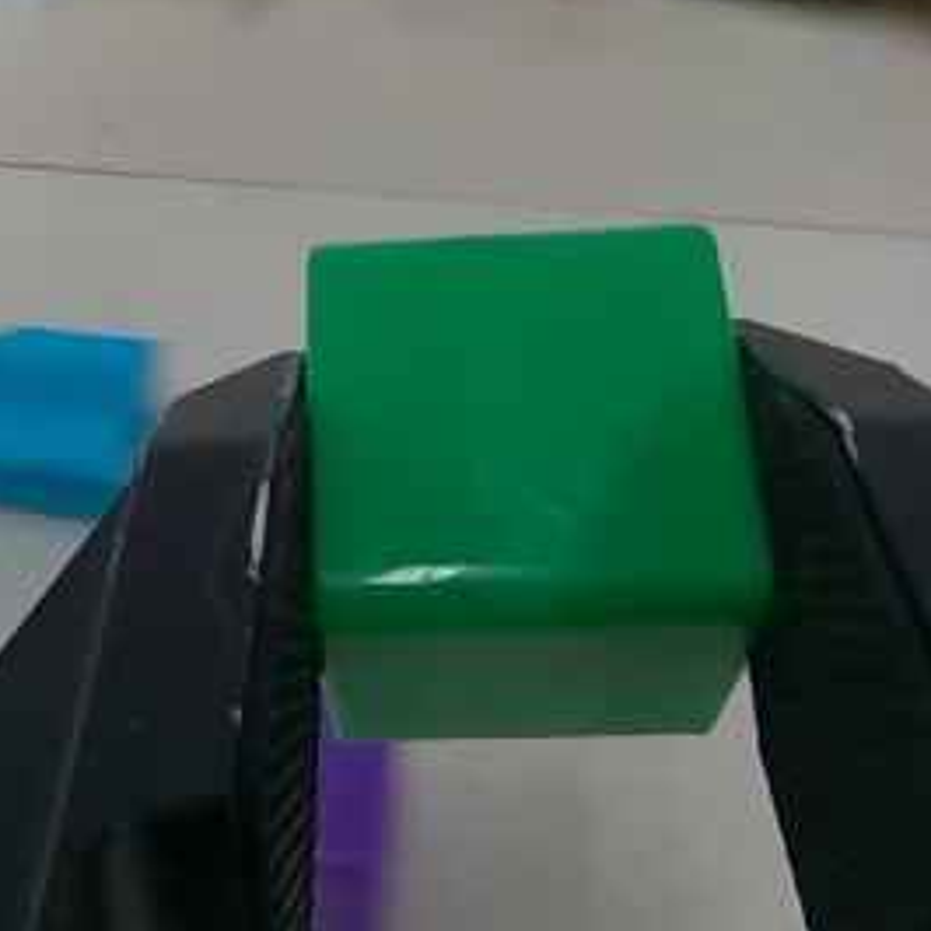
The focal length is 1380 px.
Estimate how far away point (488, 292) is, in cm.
9.4
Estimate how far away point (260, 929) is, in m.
0.062
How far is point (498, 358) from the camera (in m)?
0.091
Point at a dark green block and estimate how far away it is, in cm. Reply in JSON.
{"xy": [530, 463], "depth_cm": 8.7}
